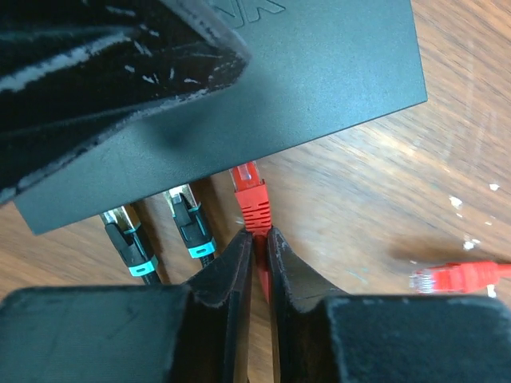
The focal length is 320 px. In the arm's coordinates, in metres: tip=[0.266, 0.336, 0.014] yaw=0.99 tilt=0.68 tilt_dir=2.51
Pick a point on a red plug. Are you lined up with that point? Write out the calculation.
Red plug: pixel (469, 277)
Where the gripper would land if it went straight down: (258, 234)
Offset right in the picture ≈ 0.099 m
Offset up in the picture ≈ -0.019 m
Picture right, in the arm's axes = (cos(yaw), sin(yaw)) = (cos(0.99), sin(0.99)) = (0.549, 0.836)
Picture up, in the arm's axes = (-sin(yaw), cos(yaw)) = (-0.836, 0.549)
Move = offset right * picture right + offset up * picture up = 0.099 * (0.549, 0.836) + (-0.019) * (-0.836, 0.549) = (0.070, 0.072) m
Target = tip + move = (0.266, 0.336) + (0.070, 0.072) = (0.336, 0.408) m
Length of the move = sqrt(0.070^2 + 0.072^2) = 0.100 m
Lined up (within 0.02 m)? 0.100 >= 0.02, so no
